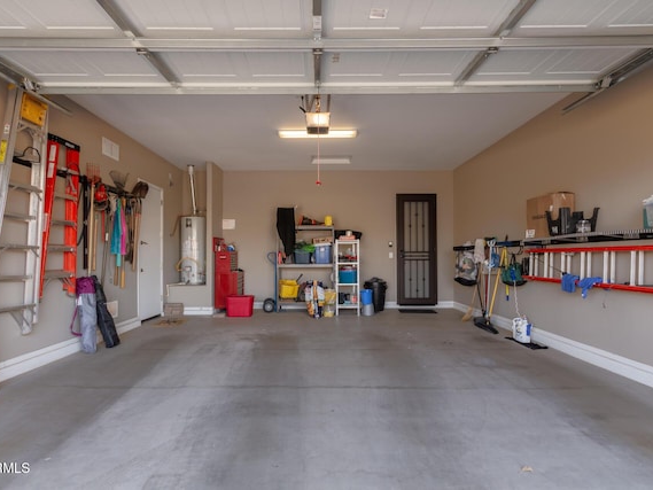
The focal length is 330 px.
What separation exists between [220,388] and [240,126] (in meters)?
3.51

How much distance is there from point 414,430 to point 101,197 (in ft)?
14.7

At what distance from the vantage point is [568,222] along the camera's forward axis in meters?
3.79

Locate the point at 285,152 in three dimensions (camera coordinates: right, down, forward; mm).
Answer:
(-759, -1693, 5903)

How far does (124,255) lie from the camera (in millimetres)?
4857

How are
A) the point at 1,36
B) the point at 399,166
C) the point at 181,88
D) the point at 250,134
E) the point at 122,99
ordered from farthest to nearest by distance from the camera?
the point at 399,166
the point at 250,134
the point at 122,99
the point at 181,88
the point at 1,36

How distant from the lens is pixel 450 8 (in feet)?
7.28

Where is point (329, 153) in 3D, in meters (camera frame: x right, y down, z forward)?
(0.06, -1.70, 6.02)

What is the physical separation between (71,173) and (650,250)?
6076 millimetres

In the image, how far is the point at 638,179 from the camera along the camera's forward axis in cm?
319

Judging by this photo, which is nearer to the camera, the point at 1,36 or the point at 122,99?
the point at 1,36

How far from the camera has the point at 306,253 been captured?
268 inches

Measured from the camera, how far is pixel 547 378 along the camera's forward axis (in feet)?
10.6

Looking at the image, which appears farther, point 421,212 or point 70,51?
point 421,212

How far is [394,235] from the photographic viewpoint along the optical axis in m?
7.33

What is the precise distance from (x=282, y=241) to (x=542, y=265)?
14.7 ft

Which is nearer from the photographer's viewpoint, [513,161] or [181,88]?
[181,88]

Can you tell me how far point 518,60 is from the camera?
2802 mm

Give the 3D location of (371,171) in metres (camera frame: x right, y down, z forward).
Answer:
(1.00, -1.66, 7.38)

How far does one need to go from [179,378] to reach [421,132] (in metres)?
4.60

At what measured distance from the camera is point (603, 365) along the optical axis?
3.52 m

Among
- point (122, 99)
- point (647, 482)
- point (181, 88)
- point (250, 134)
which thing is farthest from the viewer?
point (250, 134)

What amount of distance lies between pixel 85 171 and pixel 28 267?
1492 mm
